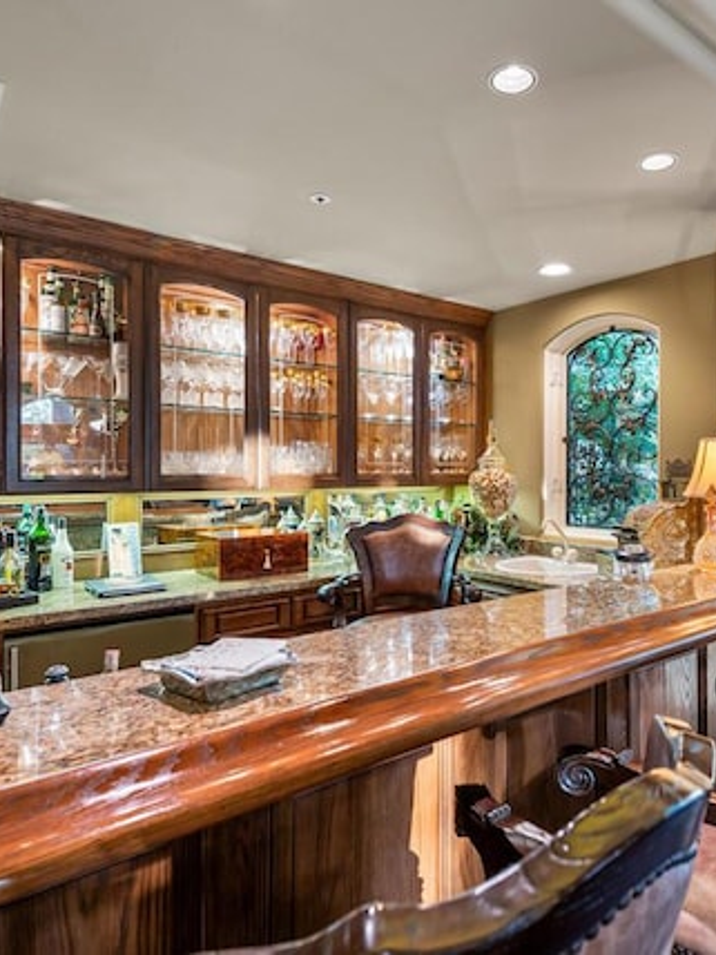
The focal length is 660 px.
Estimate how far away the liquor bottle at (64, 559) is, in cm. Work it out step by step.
Endpoints: (63, 519), (63, 590)
Physical size ≈ 32.7 cm
Apparent size = 590 - 519 = 71 px
Depth = focal length * physical size / apparent size = 660 * 32.7 / 71 = 304.0 cm
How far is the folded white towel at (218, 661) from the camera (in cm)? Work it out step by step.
Endpoints: (144, 670), (292, 650)
Physical size ≈ 27.1 cm
Apparent size = sqrt((292 - 144)^2 + (670 - 650)^2) = 149 px
Depth = focal length * physical size / apparent size = 660 * 27.1 / 149 = 120.0 cm
